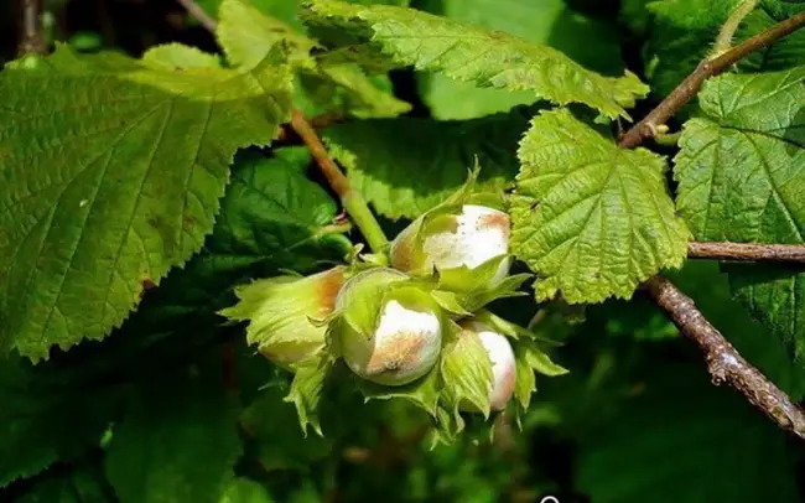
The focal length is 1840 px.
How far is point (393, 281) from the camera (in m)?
0.322
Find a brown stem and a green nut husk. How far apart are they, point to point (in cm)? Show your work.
Brown stem: at (320, 154), depth ≈ 38.1 cm
Green nut husk: at (287, 314), depth ≈ 33.6 cm
Difference in the image plane ≈ 3.2 cm
Depth difference = 38.1 - 33.6 = 4.5 cm
Distance = sqrt(difference in the image plane^2 + depth difference^2) = sqrt(3.2^2 + 4.5^2) = 5.5 cm
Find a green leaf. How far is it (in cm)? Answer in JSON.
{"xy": [249, 242], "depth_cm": 37.0}
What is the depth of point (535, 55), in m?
0.348
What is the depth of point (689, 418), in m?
0.451
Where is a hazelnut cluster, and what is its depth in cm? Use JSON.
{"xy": [403, 310], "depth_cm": 32.2}
